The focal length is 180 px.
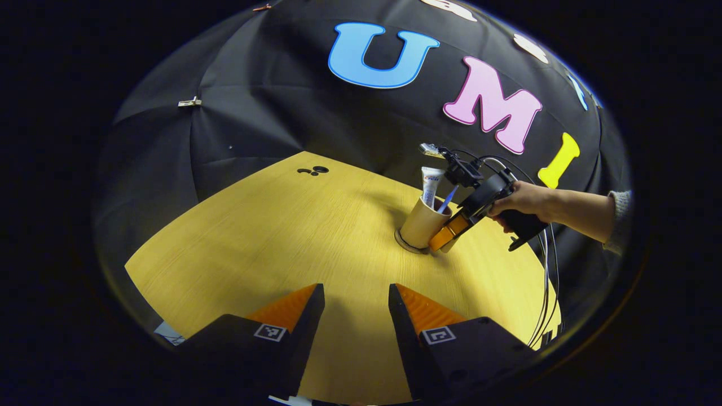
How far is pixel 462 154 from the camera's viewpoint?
0.53 m

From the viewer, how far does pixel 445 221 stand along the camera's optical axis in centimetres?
32.2

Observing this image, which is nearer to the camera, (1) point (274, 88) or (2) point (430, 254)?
(2) point (430, 254)

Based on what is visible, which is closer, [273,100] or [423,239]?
[423,239]

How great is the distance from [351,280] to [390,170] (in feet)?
1.67

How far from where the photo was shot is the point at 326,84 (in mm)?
445

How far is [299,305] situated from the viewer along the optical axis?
4.14 inches

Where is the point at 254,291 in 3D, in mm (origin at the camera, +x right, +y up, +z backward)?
(-143, -129, -190)

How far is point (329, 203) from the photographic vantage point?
0.43 metres

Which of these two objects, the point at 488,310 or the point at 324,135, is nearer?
the point at 488,310

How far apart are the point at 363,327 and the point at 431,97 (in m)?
0.65

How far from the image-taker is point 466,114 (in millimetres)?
429

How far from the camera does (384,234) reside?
392 mm

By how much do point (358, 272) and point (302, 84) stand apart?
2.102 feet

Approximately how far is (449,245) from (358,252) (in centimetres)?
18.2

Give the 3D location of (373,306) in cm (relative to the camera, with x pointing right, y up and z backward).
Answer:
(2.0, -16.5, -23.1)

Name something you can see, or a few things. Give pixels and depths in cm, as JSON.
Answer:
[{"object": "tan cup", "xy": [422, 225], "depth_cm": 33.9}, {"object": "round coaster", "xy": [404, 244], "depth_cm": 37.1}, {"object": "yellow wood-grain table", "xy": [271, 237], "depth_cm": 28.6}]

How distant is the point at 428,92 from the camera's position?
0.41m
